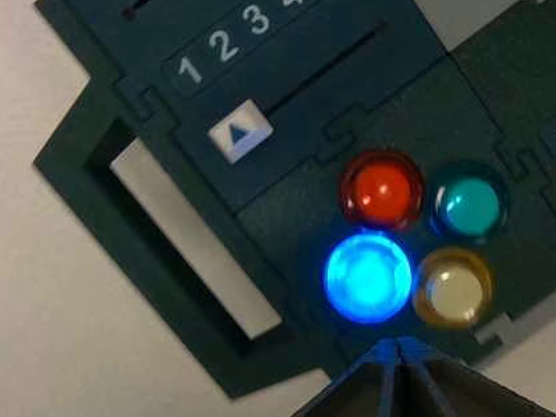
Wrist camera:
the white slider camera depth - 19.5 centimetres
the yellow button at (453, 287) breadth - 2.9 centimetres
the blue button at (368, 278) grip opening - 3.4 centimetres
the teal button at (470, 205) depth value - 21.1 centimetres
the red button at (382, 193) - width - 3.1 centimetres
